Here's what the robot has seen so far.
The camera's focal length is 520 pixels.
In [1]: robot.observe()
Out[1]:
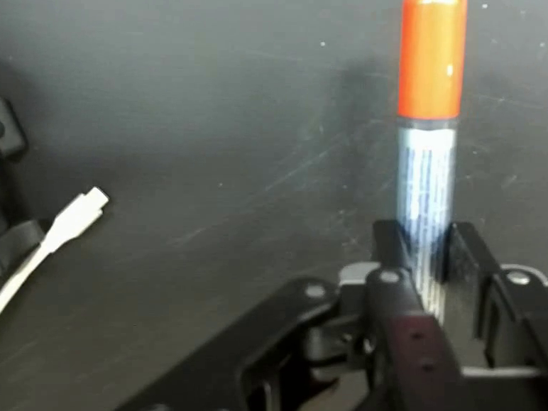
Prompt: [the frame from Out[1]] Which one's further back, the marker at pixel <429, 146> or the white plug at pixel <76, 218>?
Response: white plug

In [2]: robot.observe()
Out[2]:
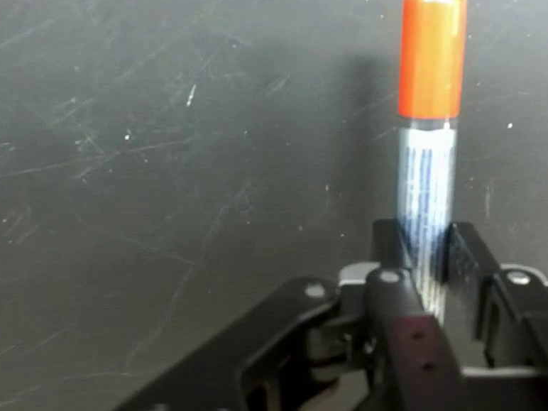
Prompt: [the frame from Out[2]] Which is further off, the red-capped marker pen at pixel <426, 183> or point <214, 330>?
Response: point <214, 330>

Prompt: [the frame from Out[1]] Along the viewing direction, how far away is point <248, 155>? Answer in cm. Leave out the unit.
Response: 22.4

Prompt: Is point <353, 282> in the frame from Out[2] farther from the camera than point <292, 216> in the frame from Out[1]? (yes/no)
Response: No.

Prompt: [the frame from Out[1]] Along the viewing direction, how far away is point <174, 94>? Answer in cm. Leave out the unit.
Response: 21.7

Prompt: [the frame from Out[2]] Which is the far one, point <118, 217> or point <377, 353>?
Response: point <118, 217>

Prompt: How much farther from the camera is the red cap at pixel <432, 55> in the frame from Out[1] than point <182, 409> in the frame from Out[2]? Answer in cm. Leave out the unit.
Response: 5.5

